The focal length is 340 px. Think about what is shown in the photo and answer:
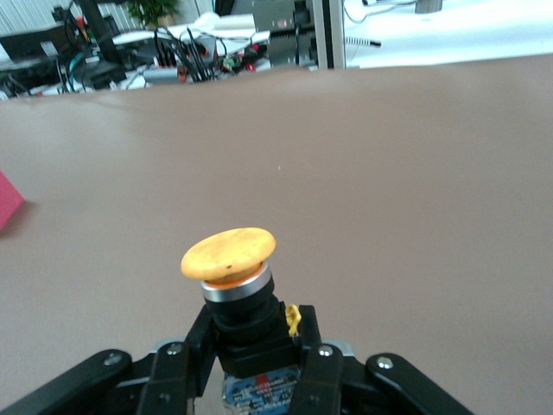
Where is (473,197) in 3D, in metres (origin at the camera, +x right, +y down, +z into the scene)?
(0.162, -0.011, 0.277)

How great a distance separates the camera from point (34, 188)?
0.44 m

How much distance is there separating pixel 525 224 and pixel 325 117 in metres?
0.26

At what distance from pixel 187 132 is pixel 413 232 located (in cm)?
34.9

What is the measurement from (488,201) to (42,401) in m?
0.30

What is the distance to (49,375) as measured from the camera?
0.22 metres

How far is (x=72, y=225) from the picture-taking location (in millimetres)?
352

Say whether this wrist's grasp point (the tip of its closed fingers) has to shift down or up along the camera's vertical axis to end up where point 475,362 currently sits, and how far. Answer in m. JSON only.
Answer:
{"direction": "down", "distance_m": 0.020}

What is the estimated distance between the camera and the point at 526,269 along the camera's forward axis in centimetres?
21.8

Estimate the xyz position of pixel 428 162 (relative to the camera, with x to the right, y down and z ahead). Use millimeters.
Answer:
(145, -47, 325)

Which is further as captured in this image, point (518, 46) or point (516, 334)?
point (518, 46)

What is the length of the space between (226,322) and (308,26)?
1.982ft

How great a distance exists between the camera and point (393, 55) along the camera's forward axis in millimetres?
595

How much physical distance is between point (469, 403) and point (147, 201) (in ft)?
1.07

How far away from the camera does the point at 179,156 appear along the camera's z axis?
0.43 metres

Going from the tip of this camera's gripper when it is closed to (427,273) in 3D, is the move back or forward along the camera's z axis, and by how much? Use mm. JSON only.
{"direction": "forward", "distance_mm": 65}

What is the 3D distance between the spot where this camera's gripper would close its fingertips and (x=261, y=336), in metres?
0.04

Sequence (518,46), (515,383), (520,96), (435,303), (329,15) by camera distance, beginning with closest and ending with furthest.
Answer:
(515,383)
(435,303)
(520,96)
(329,15)
(518,46)

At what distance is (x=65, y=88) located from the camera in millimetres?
812

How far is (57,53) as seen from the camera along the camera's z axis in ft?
3.10

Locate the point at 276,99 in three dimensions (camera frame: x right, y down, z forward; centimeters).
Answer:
(-0.3, -17.0, 51.2)

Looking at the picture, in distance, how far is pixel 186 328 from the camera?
0.23 m

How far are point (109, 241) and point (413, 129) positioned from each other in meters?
0.34

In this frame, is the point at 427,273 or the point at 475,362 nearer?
the point at 475,362

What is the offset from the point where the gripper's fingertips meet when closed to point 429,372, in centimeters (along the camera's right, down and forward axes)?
(9.2, 2.5, 1.7)

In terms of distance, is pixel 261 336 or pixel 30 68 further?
pixel 30 68

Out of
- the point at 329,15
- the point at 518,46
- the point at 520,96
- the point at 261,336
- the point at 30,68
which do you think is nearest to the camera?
the point at 261,336
